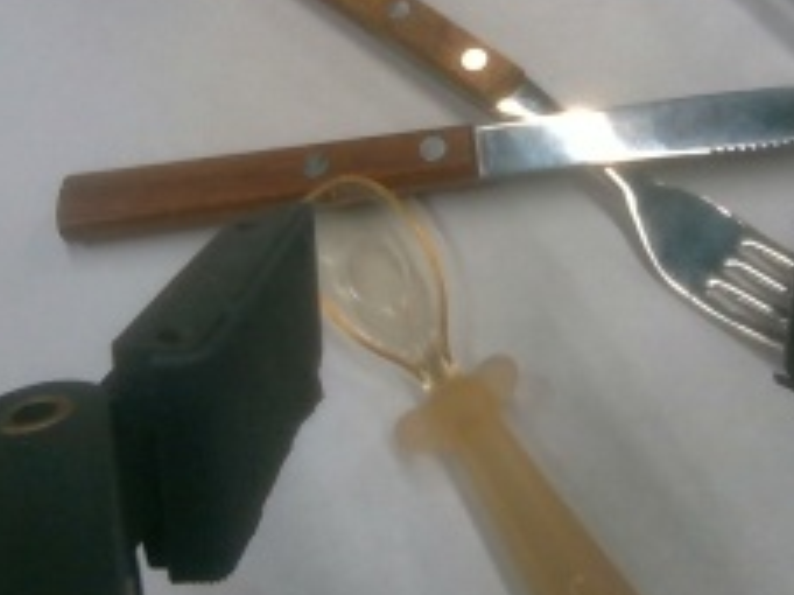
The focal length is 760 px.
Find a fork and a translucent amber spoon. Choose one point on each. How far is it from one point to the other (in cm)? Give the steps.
Fork: pixel (725, 267), depth ≈ 17.0 cm
Translucent amber spoon: pixel (376, 243), depth ≈ 17.7 cm
Difference in the image plane ≈ 7.9 cm
Depth difference = 17.7 - 17.0 = 0.7 cm
Total distance = √(difference in the image plane² + depth difference²) = √(7.9² + 0.7²) = 7.9 cm
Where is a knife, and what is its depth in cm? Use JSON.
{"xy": [194, 190], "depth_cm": 17.6}
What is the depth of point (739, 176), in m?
0.18
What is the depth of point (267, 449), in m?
0.08
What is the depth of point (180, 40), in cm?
21.0
